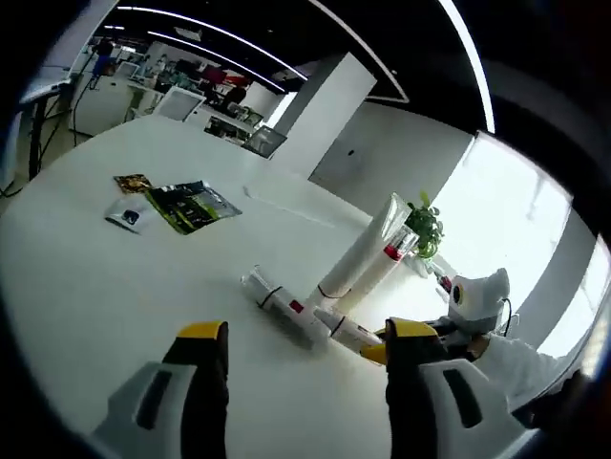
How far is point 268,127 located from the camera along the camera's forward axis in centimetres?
208.6

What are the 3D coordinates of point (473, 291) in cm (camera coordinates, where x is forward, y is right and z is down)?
(16.5, 19.0, 7.1)

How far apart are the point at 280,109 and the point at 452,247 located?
510.0 centimetres

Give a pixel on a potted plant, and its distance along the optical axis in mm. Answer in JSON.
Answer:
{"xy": [425, 229], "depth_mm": 930}

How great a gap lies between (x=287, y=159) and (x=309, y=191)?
6.797ft

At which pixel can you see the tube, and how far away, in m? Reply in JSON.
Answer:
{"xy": [368, 249], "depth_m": 0.228}

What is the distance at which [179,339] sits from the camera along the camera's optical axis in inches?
2.83

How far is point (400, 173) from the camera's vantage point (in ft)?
8.810

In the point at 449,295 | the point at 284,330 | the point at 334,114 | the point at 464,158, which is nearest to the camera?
the point at 284,330

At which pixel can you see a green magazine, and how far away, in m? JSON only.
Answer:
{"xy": [191, 204], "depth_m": 0.289}

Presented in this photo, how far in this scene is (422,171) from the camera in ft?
7.998

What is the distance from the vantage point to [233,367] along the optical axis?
133 millimetres

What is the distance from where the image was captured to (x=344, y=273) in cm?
24.4

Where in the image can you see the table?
[95, 287]

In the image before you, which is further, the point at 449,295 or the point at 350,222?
the point at 449,295

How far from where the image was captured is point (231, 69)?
4.145 metres

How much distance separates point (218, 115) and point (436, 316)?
105.43 inches

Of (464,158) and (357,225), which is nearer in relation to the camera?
(357,225)

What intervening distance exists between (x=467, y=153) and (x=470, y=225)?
3.382 ft

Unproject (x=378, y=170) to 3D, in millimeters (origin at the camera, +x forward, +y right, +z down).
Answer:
(2968, 1112, -931)

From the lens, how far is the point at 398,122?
289.4 cm

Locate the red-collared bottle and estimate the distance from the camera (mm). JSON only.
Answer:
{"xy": [384, 268], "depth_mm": 264}
